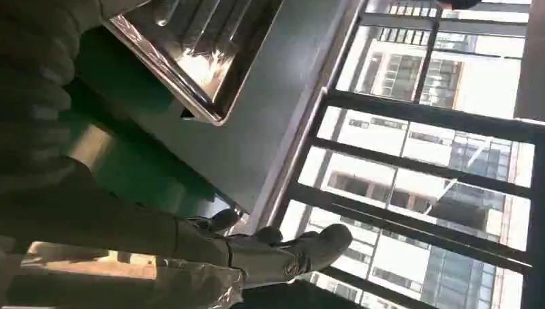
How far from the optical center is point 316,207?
2.720 metres

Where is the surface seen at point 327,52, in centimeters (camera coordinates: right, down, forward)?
(57.4, -106.5, 309.4)

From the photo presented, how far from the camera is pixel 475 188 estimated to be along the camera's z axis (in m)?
2.394

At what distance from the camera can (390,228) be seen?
8.016ft

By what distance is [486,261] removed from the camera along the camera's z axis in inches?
84.42

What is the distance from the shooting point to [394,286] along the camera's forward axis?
2.264 metres

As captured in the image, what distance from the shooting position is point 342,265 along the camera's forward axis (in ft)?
8.043

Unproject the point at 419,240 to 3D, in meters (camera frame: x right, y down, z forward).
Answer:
(1.185, 0.691, 2.352)

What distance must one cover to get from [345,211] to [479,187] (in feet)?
3.587

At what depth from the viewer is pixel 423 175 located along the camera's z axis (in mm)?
2579

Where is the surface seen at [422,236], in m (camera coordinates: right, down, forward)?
(1.203, 0.659, 2.354)

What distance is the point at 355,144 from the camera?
286.3 centimetres

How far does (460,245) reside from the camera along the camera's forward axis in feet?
7.338
